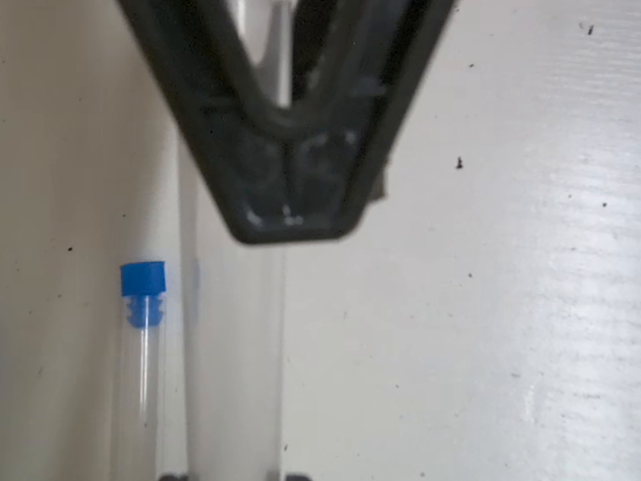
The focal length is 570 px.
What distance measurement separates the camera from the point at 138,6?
2.31 inches

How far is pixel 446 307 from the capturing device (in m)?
0.20

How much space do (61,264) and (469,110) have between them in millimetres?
157

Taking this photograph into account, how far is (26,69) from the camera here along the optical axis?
0.21 m

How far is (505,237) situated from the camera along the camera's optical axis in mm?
200

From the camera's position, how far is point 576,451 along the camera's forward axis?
190 mm

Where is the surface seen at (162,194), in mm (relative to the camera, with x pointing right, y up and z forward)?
(-59, 16, 204)

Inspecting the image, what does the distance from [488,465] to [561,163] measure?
95 mm

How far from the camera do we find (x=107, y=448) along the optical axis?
0.19 meters

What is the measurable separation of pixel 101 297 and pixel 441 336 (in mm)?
118

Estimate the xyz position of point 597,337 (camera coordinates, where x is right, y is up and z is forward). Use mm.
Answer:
(84, -27, 195)

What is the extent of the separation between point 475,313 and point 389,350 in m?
0.03

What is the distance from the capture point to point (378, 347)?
195mm

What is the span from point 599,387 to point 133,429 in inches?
5.85

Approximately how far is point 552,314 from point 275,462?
123 mm

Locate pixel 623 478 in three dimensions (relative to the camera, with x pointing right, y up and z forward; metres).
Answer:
(0.087, -0.064, 0.189)

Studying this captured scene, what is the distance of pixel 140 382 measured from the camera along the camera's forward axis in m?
0.19

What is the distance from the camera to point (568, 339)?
7.68 inches
